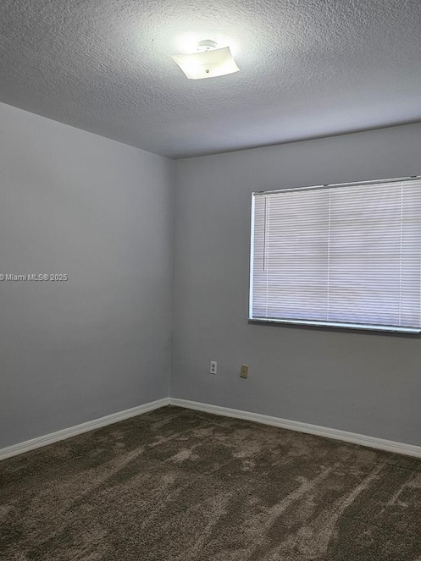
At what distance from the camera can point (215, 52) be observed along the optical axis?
229 cm

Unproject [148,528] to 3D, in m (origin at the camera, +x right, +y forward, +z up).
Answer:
(-0.31, 2.41, -1.26)

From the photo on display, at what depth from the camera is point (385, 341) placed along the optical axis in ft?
11.7

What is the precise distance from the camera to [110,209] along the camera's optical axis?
4145mm

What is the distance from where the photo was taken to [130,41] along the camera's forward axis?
237 centimetres

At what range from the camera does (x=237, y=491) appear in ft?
9.32

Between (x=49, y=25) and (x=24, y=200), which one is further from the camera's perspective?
(x=24, y=200)

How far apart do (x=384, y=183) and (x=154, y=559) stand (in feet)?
9.79

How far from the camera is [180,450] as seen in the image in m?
3.50

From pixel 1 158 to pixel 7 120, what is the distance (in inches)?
10.9

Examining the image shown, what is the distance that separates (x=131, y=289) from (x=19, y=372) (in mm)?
1262

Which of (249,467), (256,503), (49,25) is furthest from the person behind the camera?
(249,467)

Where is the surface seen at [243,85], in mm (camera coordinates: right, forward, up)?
(204, 2880, 1199)

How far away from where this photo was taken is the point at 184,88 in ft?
9.67

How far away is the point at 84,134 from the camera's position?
390cm

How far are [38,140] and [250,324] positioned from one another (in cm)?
232

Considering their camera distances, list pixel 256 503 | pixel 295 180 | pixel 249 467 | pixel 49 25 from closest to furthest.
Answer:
pixel 49 25
pixel 256 503
pixel 249 467
pixel 295 180

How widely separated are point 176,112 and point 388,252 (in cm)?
191

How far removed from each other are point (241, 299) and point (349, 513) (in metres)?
2.15

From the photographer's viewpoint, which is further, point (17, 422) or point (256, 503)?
point (17, 422)

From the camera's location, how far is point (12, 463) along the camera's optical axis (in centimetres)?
325

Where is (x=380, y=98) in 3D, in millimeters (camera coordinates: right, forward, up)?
(1112, 3022, 1189)

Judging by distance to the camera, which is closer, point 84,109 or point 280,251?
point 84,109
